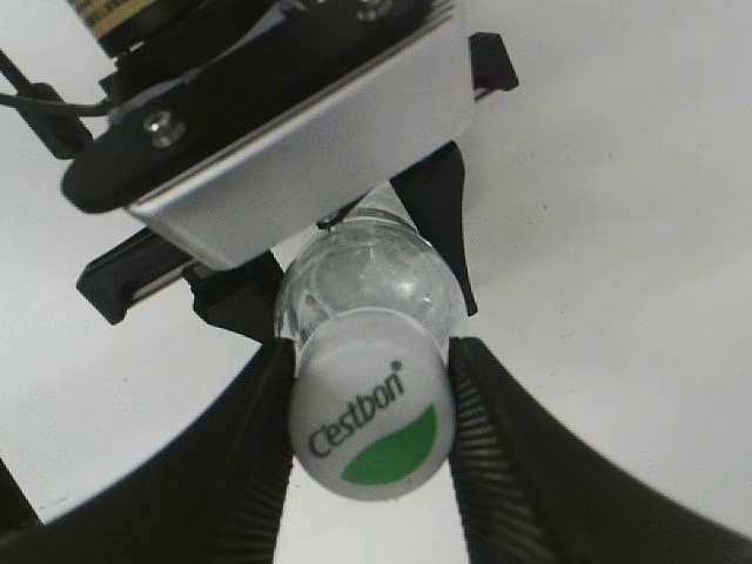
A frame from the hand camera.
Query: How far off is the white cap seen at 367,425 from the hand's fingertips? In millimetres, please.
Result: 24
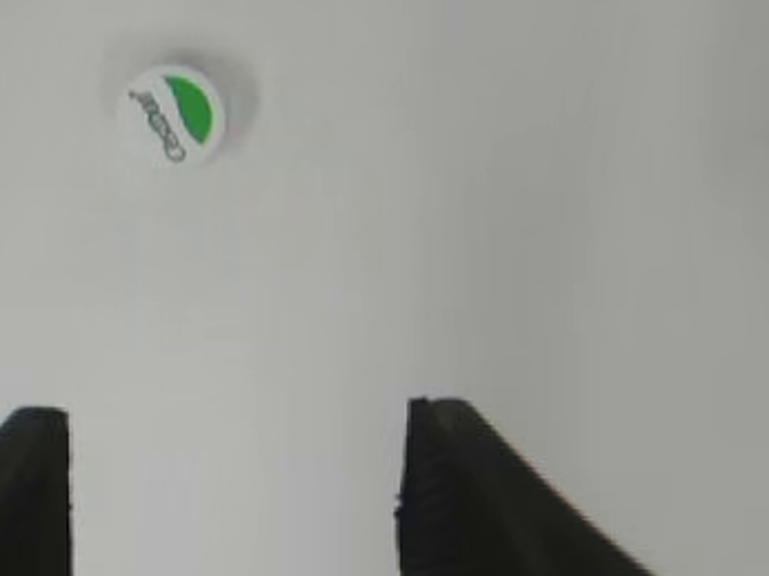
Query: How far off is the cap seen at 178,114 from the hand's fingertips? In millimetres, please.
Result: 177
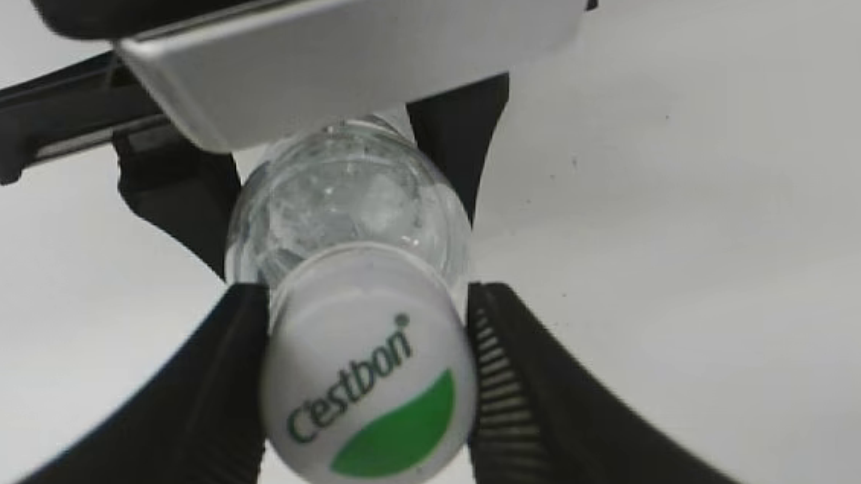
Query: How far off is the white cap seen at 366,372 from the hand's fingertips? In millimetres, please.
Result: 26
